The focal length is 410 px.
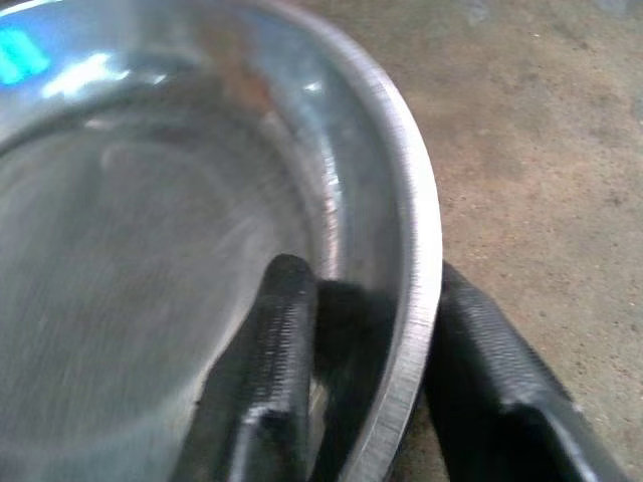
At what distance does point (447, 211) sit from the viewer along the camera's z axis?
0.109 meters

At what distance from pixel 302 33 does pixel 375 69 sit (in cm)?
2.6

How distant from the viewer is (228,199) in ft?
0.432

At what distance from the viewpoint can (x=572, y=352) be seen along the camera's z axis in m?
0.091

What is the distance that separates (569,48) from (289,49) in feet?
0.308

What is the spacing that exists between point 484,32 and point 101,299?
0.509 ft

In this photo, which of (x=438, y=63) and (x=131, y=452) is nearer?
(x=131, y=452)

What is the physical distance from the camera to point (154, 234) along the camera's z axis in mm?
128

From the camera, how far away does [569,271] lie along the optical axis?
0.101m

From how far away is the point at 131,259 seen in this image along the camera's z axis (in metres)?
0.124

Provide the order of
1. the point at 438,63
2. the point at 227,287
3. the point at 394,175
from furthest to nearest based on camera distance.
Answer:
1. the point at 438,63
2. the point at 227,287
3. the point at 394,175

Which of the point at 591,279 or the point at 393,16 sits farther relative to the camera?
the point at 393,16

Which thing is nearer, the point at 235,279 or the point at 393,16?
the point at 235,279

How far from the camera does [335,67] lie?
0.362 ft

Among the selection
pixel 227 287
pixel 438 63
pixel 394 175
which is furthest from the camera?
pixel 438 63

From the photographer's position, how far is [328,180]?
0.119 m

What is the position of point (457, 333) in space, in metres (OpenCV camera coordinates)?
(0.023, 0.016, 0.068)

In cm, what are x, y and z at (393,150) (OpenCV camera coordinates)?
(1.7, -2.0, 9.5)

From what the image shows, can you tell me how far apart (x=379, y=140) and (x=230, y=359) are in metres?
0.063

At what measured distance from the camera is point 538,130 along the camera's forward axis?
0.400 feet

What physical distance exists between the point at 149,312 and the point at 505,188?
0.348ft

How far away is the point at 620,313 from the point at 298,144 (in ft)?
0.315

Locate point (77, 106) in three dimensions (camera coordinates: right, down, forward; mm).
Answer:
(-91, -48, 150)
